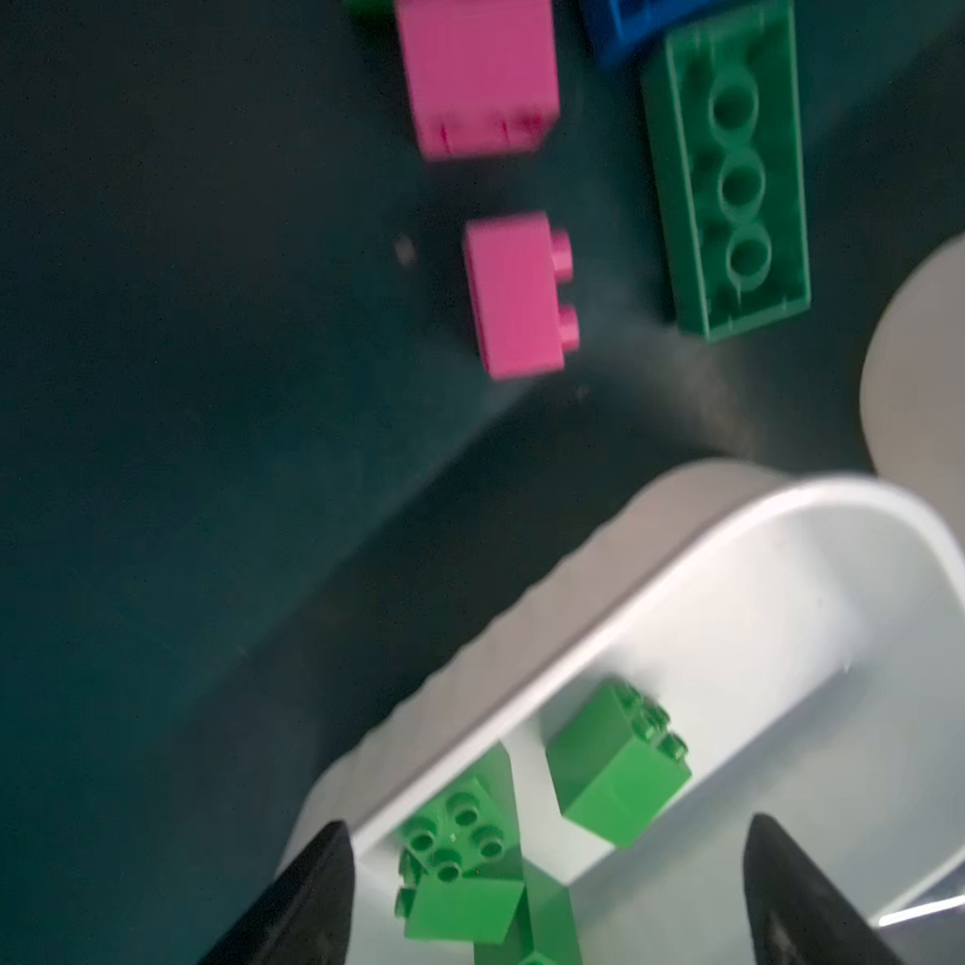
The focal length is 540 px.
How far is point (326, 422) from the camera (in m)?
0.164
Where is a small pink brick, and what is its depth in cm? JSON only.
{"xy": [517, 252], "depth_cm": 12.9}
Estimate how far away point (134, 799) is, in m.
0.200
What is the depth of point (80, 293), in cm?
14.2
